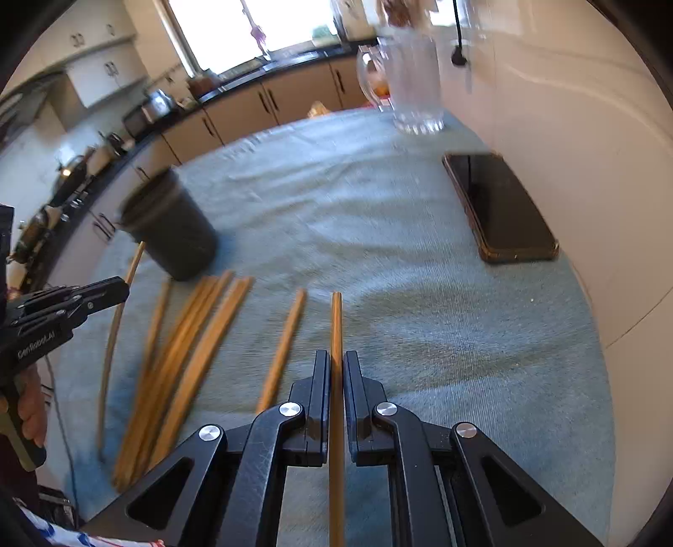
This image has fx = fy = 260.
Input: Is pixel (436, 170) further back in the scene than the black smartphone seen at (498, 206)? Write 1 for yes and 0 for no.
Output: 1
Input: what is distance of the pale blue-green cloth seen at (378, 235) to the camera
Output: 216 mm
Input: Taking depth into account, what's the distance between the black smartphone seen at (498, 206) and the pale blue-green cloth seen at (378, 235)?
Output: 118 mm
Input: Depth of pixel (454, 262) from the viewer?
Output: 184 mm
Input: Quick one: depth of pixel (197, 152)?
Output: 1307 mm
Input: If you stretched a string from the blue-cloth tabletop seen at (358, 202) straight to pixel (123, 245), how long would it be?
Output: 431 mm
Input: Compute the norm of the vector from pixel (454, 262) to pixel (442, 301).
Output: 37 mm
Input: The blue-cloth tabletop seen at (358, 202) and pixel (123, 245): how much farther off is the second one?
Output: 112 mm
